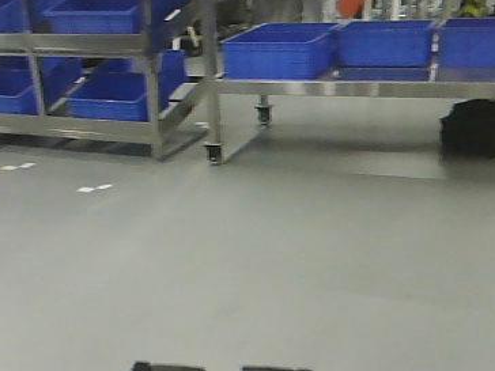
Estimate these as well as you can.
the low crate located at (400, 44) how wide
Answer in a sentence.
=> The real width of the low crate located at (400, 44) is roughly 0.19 m.
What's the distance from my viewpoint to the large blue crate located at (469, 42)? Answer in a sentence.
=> The large blue crate located at (469, 42) is at a depth of 2.78 m.
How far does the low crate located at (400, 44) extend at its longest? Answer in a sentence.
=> Lengthwise, the low crate located at (400, 44) comes in at around 0.39 m.
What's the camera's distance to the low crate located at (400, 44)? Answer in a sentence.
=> From the viewpoint of this photo, the low crate located at (400, 44) is 2.87 m away.
